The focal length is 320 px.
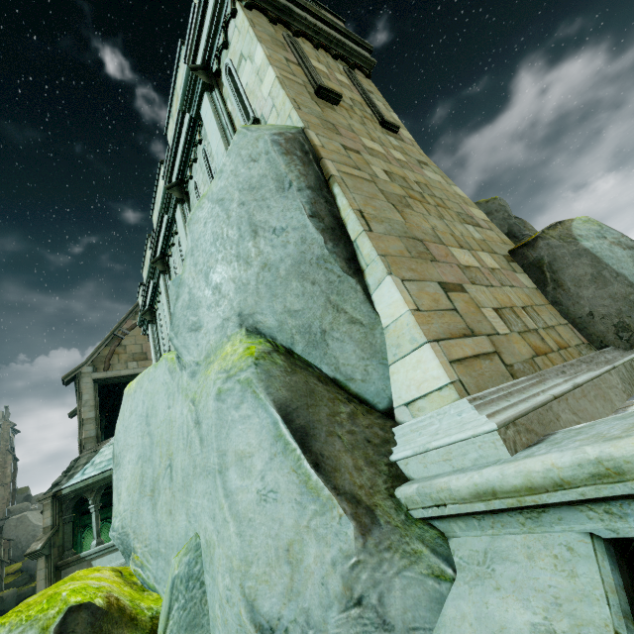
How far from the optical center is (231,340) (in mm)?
3160

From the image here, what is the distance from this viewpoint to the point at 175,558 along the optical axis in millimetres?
2500

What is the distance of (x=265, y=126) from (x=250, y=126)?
20 centimetres

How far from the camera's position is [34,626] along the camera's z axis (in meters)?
2.23

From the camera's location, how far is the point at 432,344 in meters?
2.49

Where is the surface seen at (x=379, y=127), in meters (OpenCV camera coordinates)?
(1.23, -3.71, 6.20)

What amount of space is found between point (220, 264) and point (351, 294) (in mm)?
1609

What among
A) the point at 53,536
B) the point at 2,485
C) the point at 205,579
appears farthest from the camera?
the point at 2,485

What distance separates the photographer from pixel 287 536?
1.95 m

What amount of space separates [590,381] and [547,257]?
2777mm

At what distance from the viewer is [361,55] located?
25.8ft

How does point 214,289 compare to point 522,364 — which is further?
point 214,289

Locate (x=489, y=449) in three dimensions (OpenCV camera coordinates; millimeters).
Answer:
(960, 734, 1760)

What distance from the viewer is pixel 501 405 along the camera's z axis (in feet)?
6.79

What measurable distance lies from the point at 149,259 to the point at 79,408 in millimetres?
8970

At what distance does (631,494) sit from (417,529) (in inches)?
42.9

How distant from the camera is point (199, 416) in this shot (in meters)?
2.87

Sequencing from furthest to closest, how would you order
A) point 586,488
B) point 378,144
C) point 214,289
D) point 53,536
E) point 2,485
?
point 2,485, point 53,536, point 378,144, point 214,289, point 586,488

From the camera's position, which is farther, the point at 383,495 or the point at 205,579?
the point at 205,579

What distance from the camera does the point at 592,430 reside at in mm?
1553

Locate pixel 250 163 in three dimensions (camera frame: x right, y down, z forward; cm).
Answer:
(-79, -180, 373)

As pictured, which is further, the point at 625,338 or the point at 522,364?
the point at 625,338

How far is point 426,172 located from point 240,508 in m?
5.94
